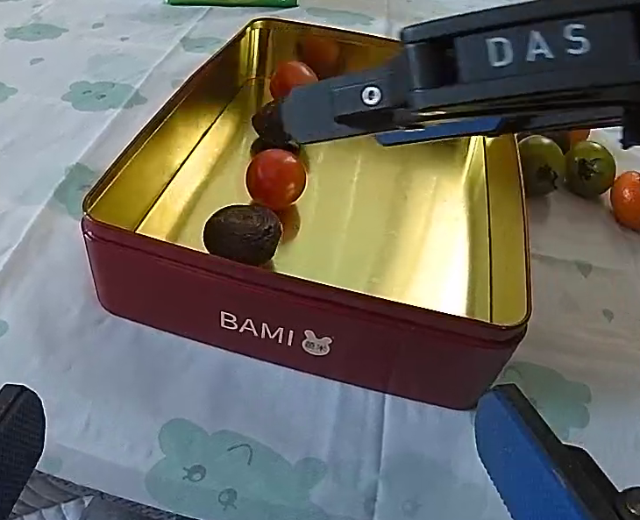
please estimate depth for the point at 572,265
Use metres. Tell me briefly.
The depth of the point at 572,265 is 0.283 metres.
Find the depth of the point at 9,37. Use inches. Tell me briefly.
The depth of the point at 9,37 is 16.3 inches.
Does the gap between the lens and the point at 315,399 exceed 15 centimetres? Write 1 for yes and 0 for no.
1
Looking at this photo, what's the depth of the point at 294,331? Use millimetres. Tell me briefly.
The point at 294,331 is at a depth of 196 millimetres.
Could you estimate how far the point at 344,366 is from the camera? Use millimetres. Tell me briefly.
The point at 344,366 has a depth from the camera of 204 millimetres.
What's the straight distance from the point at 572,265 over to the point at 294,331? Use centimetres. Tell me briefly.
The straight-line distance between the point at 572,265 and the point at 294,331 is 17.7 centimetres.
